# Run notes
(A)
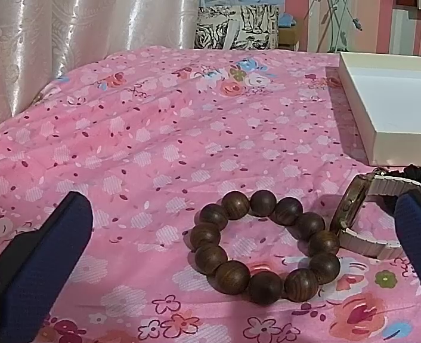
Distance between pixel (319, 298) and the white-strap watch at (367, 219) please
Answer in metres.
0.080 m

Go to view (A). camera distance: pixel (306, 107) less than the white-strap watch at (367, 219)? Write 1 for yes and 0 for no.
0

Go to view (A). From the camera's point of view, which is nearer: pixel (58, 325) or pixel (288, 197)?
pixel (58, 325)

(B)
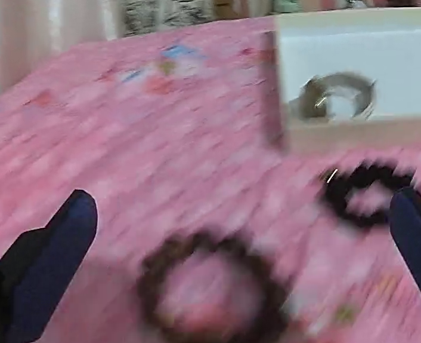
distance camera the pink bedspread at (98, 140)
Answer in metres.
0.341 m

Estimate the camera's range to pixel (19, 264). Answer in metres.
0.076 m

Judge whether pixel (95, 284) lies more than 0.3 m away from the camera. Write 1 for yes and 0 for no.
0

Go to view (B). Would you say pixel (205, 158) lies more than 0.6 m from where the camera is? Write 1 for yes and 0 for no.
0

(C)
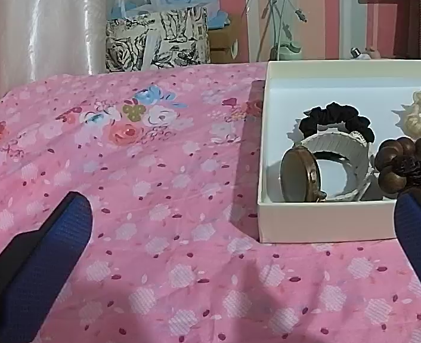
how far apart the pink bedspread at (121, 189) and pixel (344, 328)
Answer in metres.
0.187 m

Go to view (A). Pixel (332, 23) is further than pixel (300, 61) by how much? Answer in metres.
0.562 m

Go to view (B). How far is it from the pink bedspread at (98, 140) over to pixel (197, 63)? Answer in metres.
0.166 m

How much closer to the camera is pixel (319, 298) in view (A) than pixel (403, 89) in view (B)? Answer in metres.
0.135 m

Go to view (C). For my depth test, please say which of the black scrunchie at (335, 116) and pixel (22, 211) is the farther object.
the black scrunchie at (335, 116)

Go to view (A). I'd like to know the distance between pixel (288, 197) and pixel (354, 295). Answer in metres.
0.085 m

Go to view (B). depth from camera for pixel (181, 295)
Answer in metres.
0.217 m

